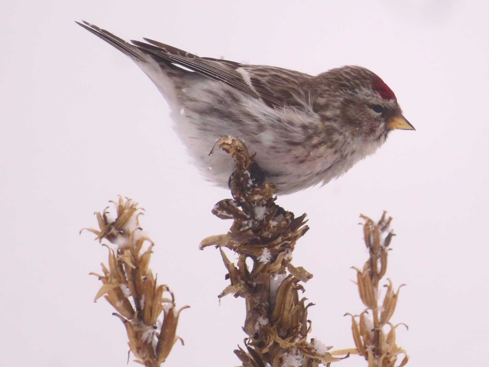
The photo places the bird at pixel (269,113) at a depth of 10 inches.
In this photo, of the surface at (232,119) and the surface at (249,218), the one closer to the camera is the surface at (249,218).
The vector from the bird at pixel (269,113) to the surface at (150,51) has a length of 2 inches.
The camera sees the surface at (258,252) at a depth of 7 inches.
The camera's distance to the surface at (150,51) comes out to 11 inches.
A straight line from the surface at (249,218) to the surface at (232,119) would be 3 inches long.
